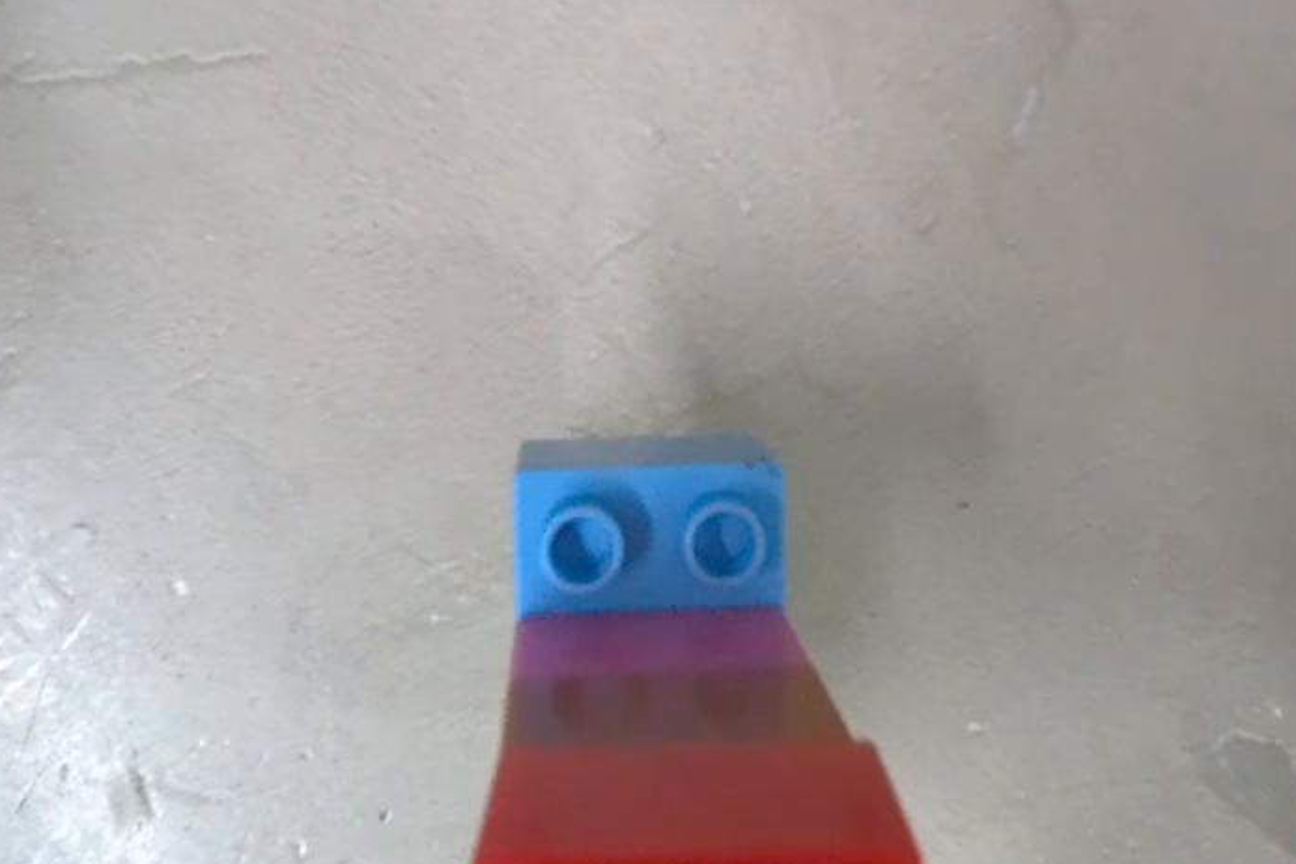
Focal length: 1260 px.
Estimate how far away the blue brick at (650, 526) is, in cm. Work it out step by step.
True size ≈ 3.1 cm
Edge pixels: (514, 530), (784, 523)
Size in pixels = √((784 − 514)² + (530 − 523)²) = 270 px
Distance from the camera = focal length × true size ÷ size in pixels = 1260 × 3.1 ÷ 270 = 14.5 cm
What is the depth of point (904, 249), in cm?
20.8
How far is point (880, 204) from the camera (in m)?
0.21
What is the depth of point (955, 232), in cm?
20.9
